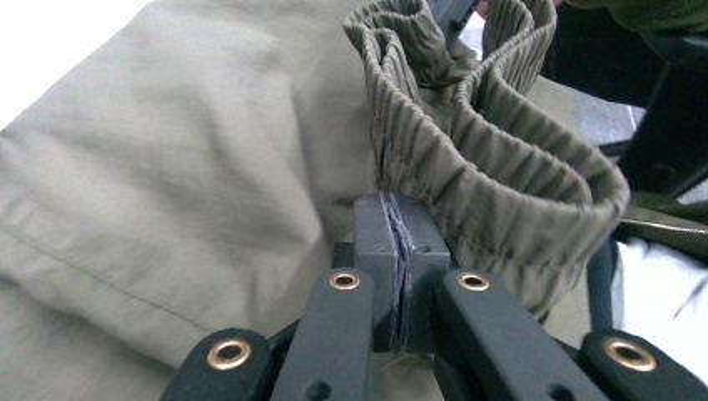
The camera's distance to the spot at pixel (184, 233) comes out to 15.8 cm.
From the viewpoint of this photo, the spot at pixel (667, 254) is 25.0 cm away.
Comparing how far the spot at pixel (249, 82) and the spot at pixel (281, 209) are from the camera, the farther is the spot at pixel (249, 82).
